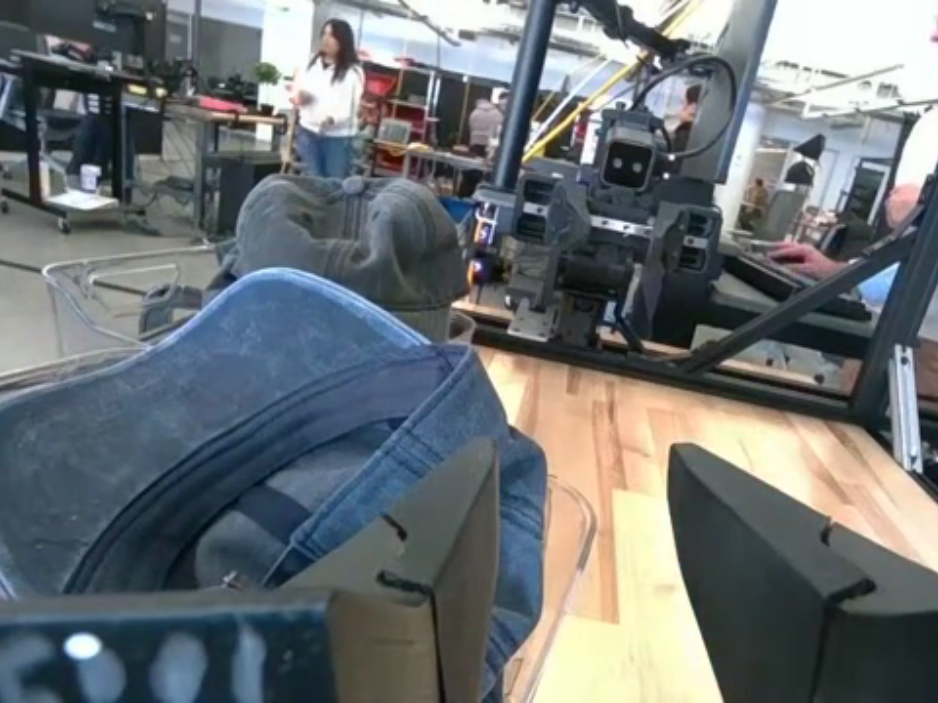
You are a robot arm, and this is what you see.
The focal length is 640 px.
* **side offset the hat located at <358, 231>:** Left 5.7 inches
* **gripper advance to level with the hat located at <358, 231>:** 15.3 inches
